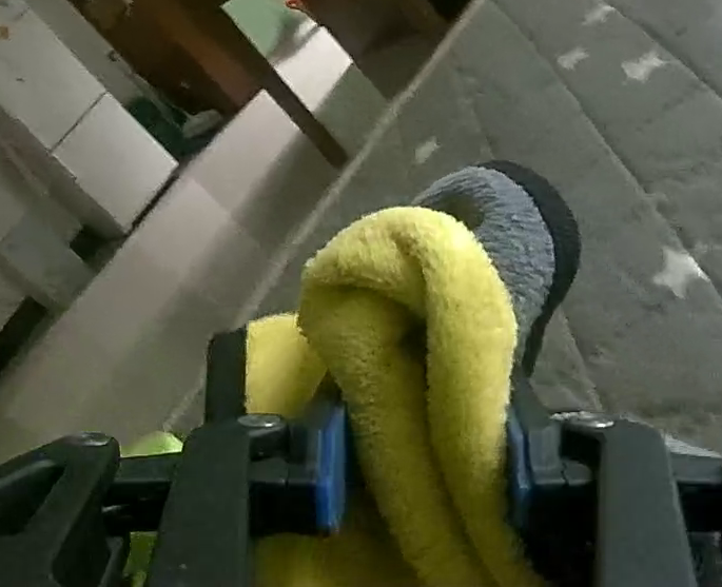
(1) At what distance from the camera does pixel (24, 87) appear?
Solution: Looks like 360.7 centimetres.
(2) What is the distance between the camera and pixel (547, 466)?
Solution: 9.2 centimetres.
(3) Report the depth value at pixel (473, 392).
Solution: 10.1 centimetres, roughly.
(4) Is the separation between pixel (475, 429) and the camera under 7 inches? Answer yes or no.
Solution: yes
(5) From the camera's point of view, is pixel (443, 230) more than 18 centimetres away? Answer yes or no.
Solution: no
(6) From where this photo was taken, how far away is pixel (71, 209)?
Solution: Approximately 395.7 centimetres.
